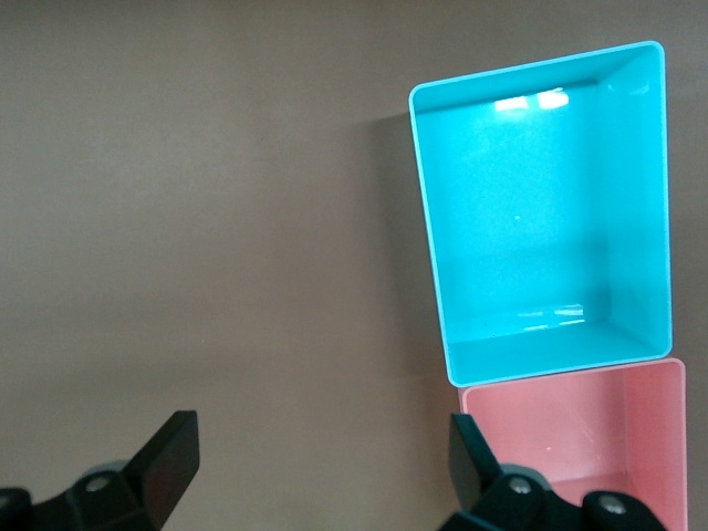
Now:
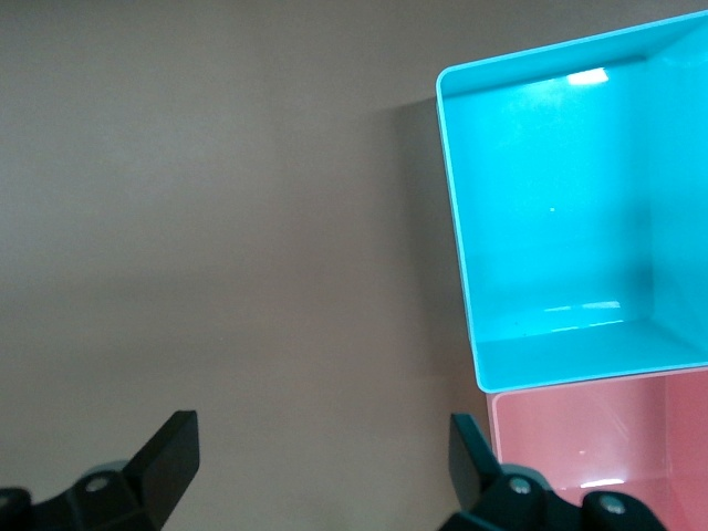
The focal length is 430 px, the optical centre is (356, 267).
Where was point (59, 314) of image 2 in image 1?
[41, 317]
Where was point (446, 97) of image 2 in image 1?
[418, 113]
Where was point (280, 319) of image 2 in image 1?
[261, 320]
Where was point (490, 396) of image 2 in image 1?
[461, 390]
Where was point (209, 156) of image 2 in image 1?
[195, 164]
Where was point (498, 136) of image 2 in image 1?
[467, 149]
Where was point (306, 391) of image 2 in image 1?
[286, 391]
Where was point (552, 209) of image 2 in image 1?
[517, 217]
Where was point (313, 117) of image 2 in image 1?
[295, 129]
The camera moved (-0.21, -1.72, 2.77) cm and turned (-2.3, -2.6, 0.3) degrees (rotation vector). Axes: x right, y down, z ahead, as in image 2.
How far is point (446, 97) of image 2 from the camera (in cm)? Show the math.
In image 1: (418, 113)
Lens distortion: small
Corrected for the turn = (418, 113) rotated by (2.3, 2.6, -0.3) degrees = (438, 92)
Parallax in x = 438 - 446 = -8 px, too small to triangulate
Depth: about 46.9 cm
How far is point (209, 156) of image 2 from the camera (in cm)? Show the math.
In image 1: (195, 164)
Lens distortion: small
Corrected for the turn = (195, 164) rotated by (2.3, 2.6, -0.3) degrees = (215, 148)
Parallax in y = 148 - 156 = -8 px, too small to triangulate
Depth: about 50.4 cm
